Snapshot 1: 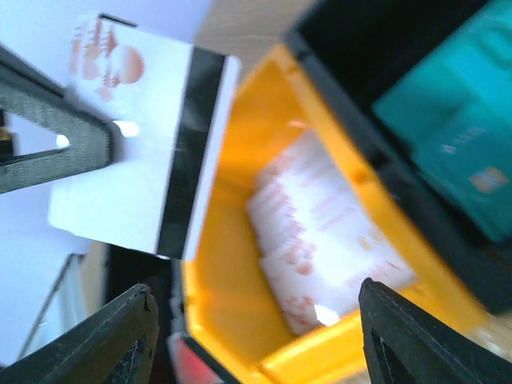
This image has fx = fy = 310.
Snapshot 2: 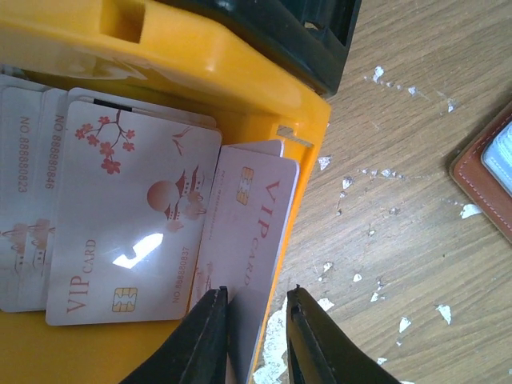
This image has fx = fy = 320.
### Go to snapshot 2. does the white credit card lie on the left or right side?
Left

